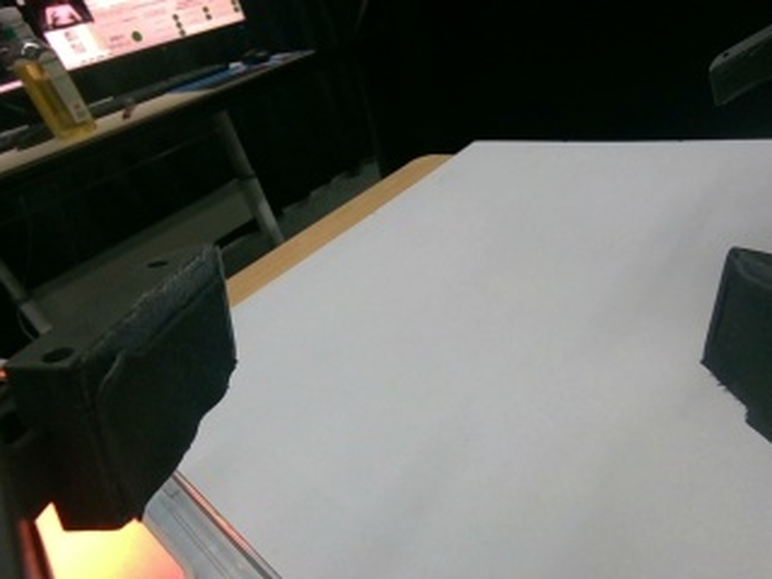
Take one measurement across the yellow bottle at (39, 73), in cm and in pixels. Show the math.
True span ≈ 7.8 cm
Edges: (24, 83), (59, 62)
Span in the image = √((59 − 24)² + (83 − 62)²) = 41 px
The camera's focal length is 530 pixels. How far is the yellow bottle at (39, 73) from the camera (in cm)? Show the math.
Distance from the camera = focal length × true span / span in the image = 530 × 7.8 / 41 = 100.8 cm
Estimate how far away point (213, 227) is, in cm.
177.3
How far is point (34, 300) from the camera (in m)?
1.372
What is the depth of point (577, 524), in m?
0.221
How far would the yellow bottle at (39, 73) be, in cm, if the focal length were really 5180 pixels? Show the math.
Distance from the camera = focal length × true span / span in the image = 5180 × 7.8 / 41 = 985.5 cm
